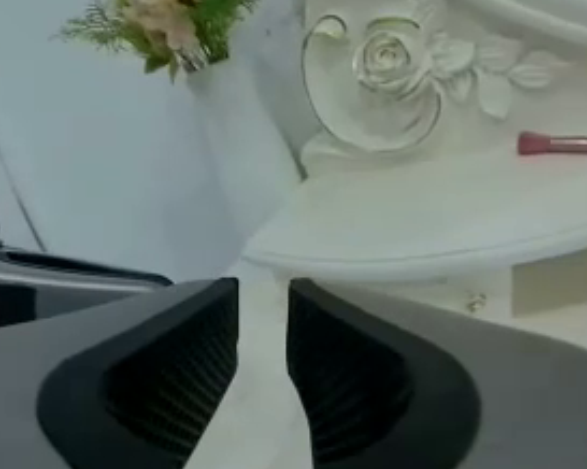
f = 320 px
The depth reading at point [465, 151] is 25.7 cm.
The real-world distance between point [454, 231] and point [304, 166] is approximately 18.5 cm.
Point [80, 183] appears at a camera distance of 62.5 cm.
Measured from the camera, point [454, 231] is 18.6 cm away.
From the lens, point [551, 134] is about 21.3 cm away.
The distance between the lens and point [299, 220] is 27.0 cm.
